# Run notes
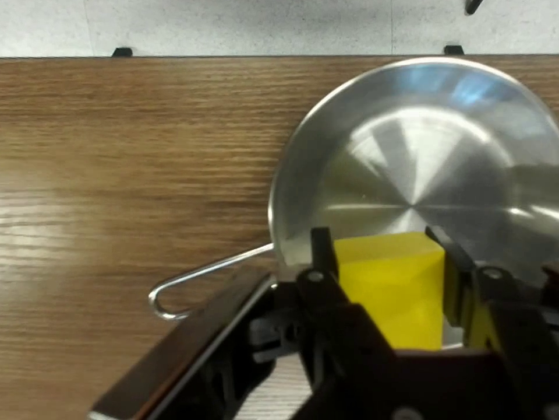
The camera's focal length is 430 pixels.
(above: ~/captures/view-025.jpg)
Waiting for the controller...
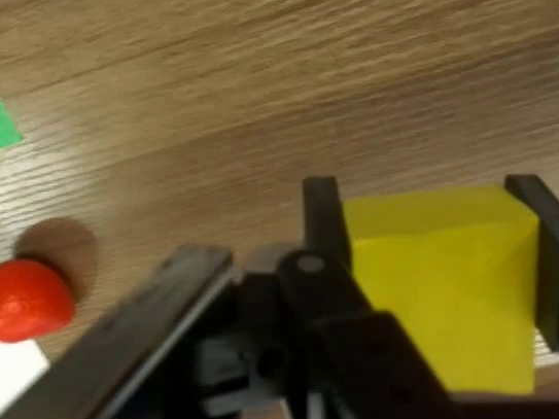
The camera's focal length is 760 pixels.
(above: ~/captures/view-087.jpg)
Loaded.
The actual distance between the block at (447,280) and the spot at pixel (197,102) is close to 217 mm.
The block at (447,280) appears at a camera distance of 140 mm.
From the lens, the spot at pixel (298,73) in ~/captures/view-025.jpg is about 200 mm away.
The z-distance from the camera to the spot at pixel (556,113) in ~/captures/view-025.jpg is 192 mm.
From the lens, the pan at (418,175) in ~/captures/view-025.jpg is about 204 mm away.
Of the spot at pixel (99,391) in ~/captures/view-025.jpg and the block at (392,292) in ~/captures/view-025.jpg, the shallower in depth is the block at (392,292) in ~/captures/view-025.jpg.
